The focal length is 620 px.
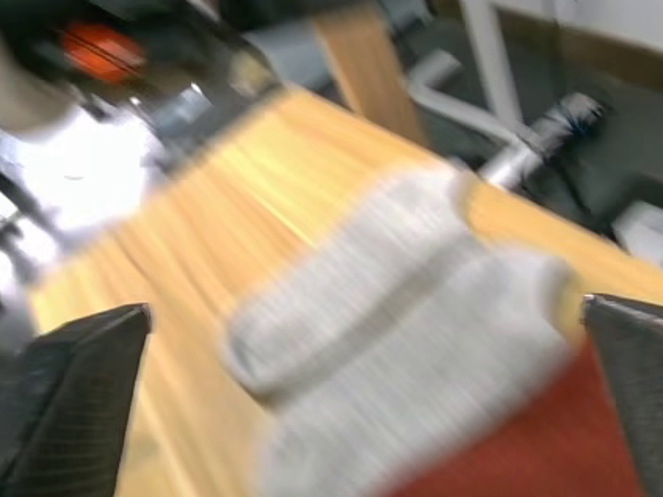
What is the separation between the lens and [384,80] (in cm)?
49.9

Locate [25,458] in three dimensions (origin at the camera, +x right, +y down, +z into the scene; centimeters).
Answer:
(-3.1, 2.1, 6.1)

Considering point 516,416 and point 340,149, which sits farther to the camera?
point 340,149

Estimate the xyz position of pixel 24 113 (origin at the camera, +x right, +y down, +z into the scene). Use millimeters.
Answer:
(-84, -37, 165)

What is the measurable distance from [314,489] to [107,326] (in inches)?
8.71

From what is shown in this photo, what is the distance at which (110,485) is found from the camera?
3.25 inches

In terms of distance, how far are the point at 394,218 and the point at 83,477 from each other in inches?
12.79

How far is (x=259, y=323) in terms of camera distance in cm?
36.6

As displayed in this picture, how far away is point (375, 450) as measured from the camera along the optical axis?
0.927ft

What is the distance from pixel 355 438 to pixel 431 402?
4.0cm

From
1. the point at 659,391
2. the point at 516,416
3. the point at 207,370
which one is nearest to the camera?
the point at 659,391

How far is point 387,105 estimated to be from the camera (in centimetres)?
50.9

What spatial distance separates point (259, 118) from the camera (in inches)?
22.52

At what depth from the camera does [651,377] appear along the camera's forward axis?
3.37 inches

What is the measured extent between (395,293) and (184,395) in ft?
0.46

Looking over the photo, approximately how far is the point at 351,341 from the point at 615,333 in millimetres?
246

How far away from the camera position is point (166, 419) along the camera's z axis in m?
0.36

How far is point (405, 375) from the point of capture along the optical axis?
307 millimetres

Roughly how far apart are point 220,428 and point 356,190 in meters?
0.19

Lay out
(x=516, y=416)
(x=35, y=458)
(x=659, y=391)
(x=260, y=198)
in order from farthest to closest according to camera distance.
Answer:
(x=260, y=198) → (x=516, y=416) → (x=659, y=391) → (x=35, y=458)

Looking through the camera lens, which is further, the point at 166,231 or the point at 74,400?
the point at 166,231

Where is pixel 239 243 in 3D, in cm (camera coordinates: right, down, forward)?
(-6.6, -0.3, 44.5)

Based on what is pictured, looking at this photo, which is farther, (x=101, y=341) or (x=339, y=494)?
(x=339, y=494)
